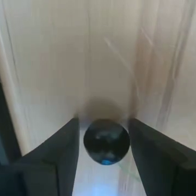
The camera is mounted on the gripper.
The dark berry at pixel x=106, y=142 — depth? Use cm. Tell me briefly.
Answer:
The depth is 9.0 centimetres.
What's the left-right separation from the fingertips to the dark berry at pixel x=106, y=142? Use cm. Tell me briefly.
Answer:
Probably 0.4 centimetres to the left.
